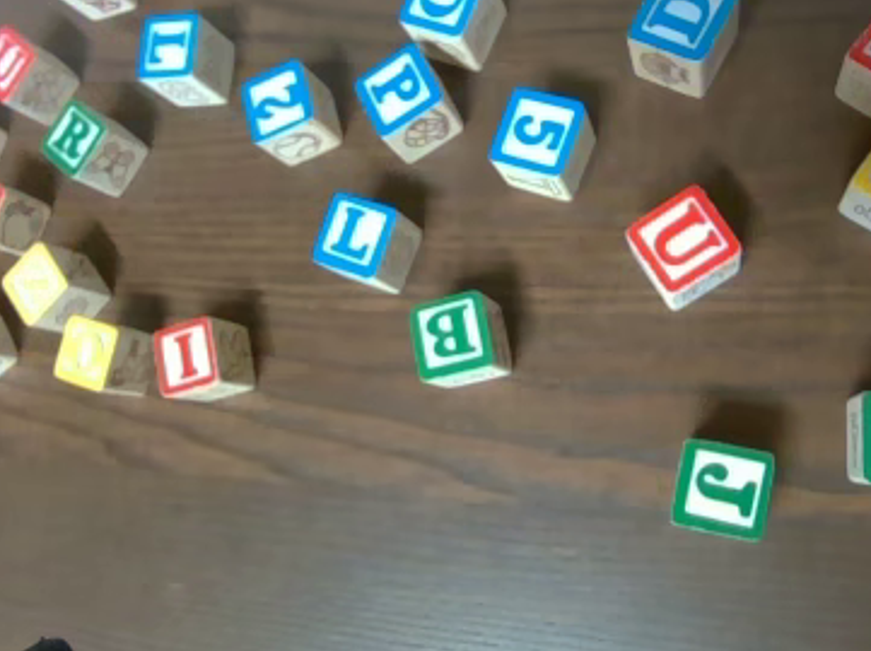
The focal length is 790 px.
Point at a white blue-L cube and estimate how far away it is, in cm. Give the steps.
Location: (370, 239)
Edge pixels: (324, 227), (414, 257)
Span in the image = √((414 - 324)² + (257 - 227)²) = 95 px
Physical span ≈ 3.9 cm
Depth = focal length × physical span / span in the image = 790 × 3.9 / 95 = 32.4 cm
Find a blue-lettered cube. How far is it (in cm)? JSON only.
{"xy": [686, 22], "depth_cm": 28.1}
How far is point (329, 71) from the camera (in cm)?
36.2
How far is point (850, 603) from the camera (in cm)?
27.7
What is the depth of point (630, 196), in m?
0.313
